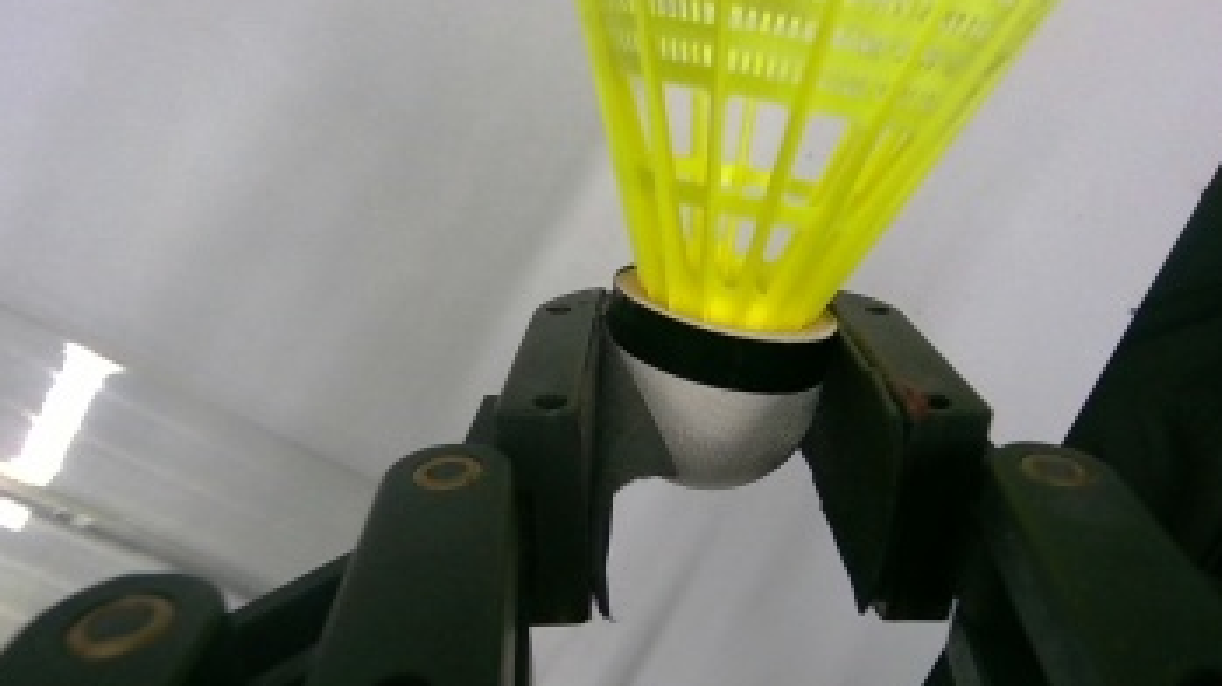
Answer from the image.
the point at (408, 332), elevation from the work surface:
0.0 cm
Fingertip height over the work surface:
7.6 cm
